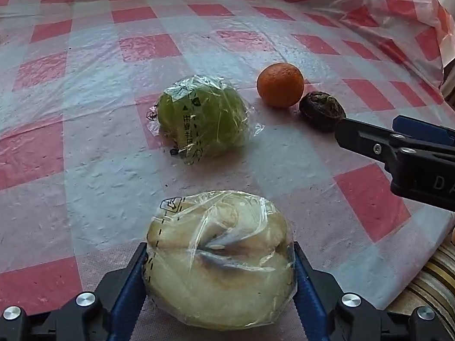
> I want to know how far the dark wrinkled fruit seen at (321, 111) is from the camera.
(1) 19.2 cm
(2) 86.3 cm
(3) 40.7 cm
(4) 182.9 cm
1
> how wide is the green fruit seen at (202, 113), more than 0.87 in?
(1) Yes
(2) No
1
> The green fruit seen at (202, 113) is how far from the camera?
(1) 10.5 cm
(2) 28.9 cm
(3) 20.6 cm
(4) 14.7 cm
4
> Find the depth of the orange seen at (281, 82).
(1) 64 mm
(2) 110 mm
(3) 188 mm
3
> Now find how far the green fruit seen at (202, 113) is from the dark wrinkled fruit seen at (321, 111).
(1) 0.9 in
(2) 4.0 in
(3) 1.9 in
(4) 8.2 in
2
